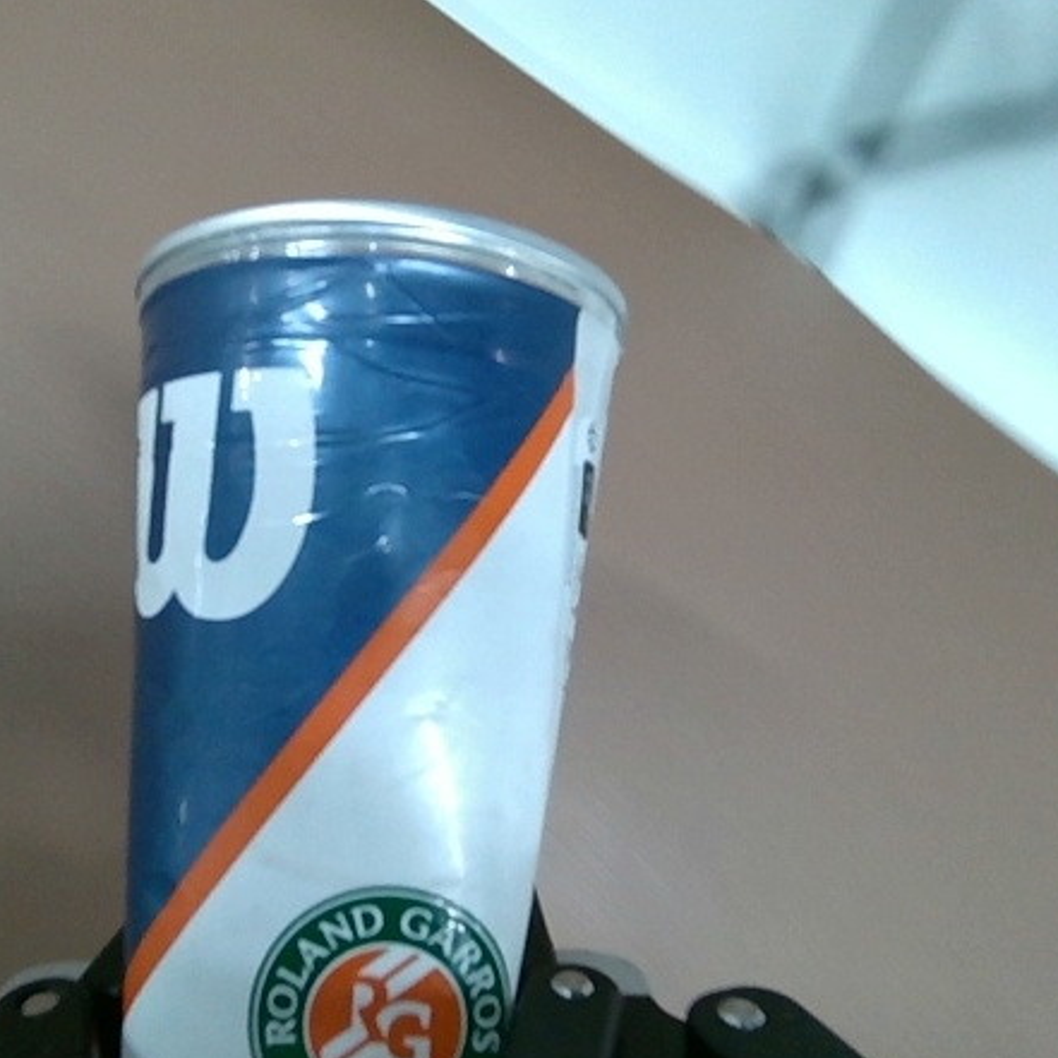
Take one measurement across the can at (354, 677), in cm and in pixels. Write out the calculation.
Actual span ≈ 5.2 cm
Edge pixels: (138, 672), (563, 682)
Span in pixels = √((563 − 138)² + (682 − 672)²) = 425 px
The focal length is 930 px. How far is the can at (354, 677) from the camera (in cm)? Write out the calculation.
Depth = focal length × actual span / span in pixels = 930 × 5.2 / 425 = 11.4 cm
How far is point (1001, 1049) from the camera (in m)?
0.24
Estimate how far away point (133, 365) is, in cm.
23.4
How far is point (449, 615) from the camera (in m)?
0.11
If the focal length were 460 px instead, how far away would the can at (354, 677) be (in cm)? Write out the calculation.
Depth = focal length × actual span / span in pixels = 460 × 5.2 / 425 = 5.6 cm
